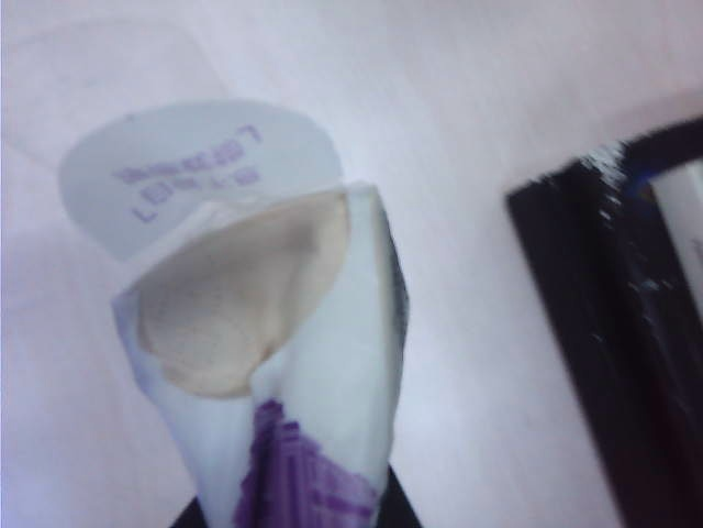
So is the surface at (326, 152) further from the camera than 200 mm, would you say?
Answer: yes
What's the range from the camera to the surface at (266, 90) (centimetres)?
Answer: 24.0 cm.
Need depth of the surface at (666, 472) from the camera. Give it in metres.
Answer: I'd estimate 0.207 m.
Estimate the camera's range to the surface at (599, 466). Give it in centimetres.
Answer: Maybe 23.4 cm.
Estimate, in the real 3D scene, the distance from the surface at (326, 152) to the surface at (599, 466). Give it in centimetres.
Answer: It's about 19.5 cm.
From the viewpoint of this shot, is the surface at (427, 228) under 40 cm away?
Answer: yes
